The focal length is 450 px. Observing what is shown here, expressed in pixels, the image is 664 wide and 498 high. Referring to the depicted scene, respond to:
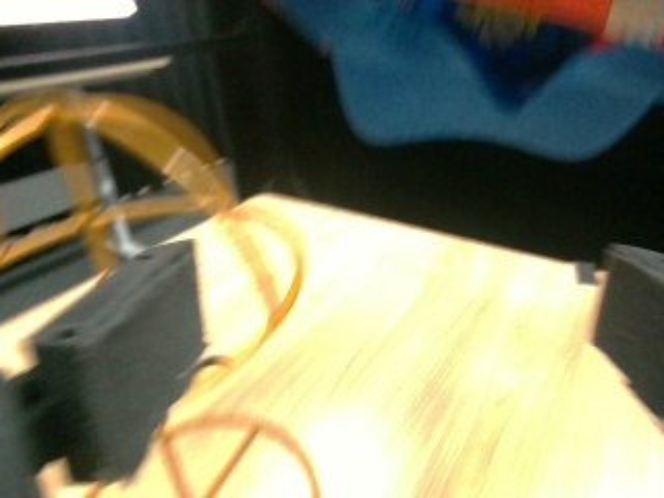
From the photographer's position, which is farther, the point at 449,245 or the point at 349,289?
the point at 449,245

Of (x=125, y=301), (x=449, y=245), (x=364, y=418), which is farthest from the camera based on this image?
(x=449, y=245)

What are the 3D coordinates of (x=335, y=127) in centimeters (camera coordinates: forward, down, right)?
(160.7, -43.2, 1.3)

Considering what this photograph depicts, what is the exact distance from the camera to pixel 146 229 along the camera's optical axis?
6.411 ft

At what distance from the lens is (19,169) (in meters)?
1.678

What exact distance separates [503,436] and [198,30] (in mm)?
1481

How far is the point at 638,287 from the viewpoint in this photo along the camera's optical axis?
0.259 ft

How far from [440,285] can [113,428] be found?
0.458m

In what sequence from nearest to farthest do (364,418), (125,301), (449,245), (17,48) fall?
(125,301)
(364,418)
(449,245)
(17,48)

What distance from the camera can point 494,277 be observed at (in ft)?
1.652

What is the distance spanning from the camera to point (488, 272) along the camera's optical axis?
513mm

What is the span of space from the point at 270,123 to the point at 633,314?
1.592 meters

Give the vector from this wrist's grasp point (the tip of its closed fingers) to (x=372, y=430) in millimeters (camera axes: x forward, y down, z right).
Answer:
(226, 130, 15)

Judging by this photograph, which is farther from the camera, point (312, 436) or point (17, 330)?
point (17, 330)

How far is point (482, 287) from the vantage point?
0.489 meters

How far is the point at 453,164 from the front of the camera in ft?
4.054

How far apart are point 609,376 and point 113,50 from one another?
1296mm

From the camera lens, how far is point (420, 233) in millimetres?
608

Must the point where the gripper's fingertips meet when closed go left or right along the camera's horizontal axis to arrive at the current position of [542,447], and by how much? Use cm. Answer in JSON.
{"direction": "right", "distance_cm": 13.5}

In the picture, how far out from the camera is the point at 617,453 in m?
0.301

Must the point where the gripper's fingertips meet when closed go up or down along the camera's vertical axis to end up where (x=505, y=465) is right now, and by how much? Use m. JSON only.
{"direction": "down", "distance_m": 0.142}

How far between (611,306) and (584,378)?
33.1cm

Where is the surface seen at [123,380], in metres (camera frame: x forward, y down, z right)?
(0.070, 0.020, -0.031)

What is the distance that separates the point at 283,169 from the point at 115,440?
1635mm

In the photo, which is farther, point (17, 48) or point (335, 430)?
point (17, 48)

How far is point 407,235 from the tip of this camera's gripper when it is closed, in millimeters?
499

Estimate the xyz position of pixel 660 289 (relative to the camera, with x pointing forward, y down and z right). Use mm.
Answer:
(74, 7, 57)
